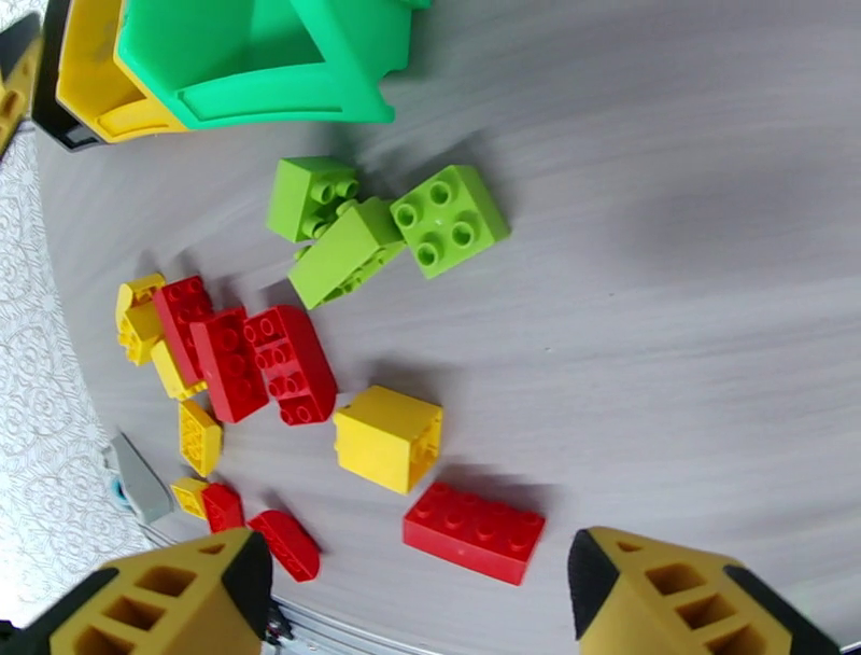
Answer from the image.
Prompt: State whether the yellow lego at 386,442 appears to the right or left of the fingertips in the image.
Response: left

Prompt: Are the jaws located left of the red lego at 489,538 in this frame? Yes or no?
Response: yes

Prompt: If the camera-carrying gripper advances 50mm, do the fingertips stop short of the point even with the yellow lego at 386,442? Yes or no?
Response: yes

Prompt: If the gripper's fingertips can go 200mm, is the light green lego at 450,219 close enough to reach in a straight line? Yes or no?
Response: yes

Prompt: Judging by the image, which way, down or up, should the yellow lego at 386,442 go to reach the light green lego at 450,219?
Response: up

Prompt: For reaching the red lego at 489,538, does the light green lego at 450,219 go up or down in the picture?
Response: down

